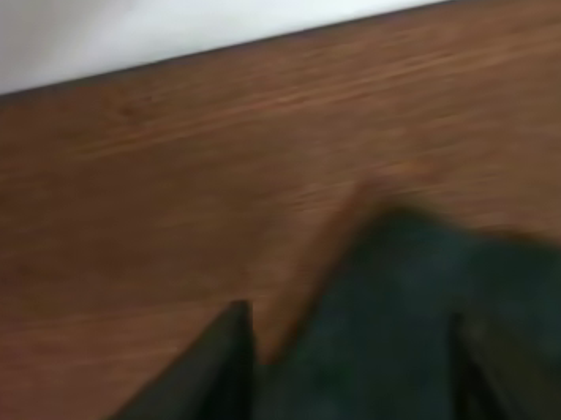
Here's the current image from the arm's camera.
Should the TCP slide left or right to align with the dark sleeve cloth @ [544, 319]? Right.
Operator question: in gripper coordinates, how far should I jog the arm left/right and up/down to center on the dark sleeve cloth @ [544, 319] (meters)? Right by 0.054 m and down by 0.036 m.
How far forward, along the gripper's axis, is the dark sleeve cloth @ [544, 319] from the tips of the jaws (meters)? 0.038 m.
